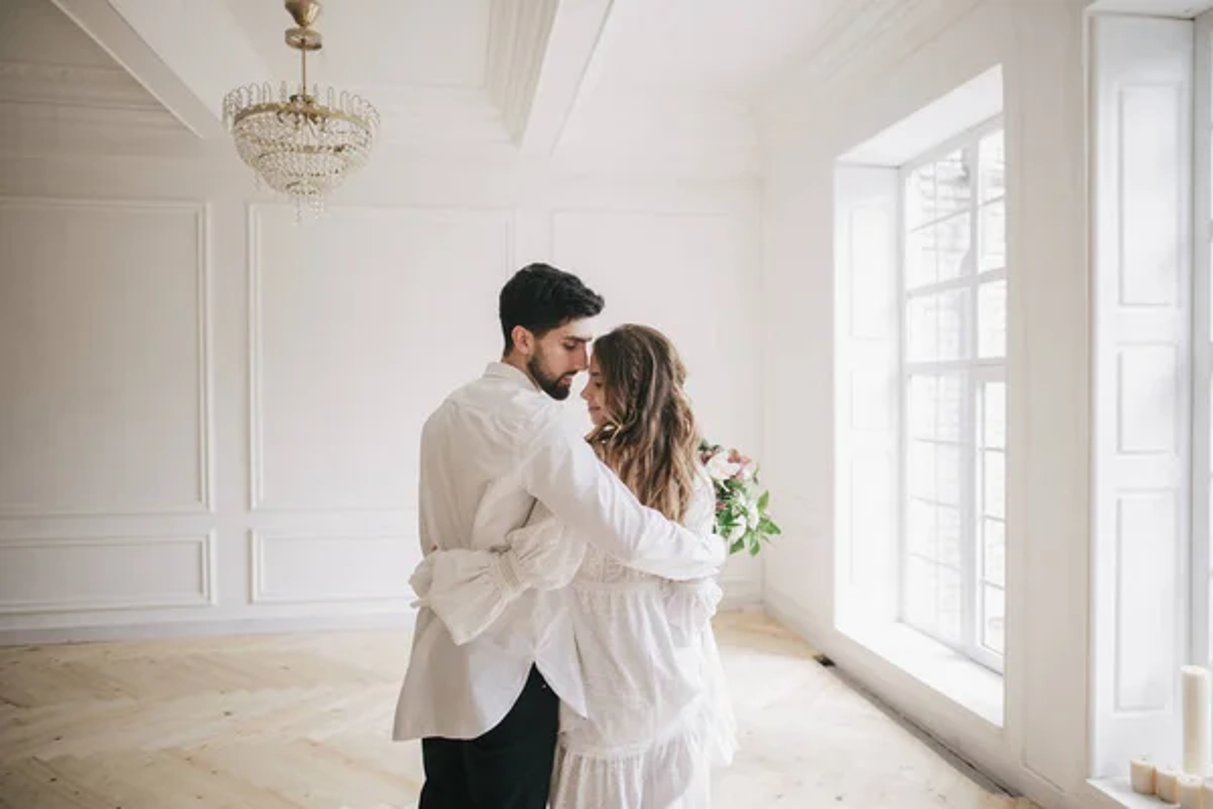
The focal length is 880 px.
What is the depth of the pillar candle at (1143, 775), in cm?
254.7
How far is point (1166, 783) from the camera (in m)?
2.498
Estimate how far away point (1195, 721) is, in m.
2.521
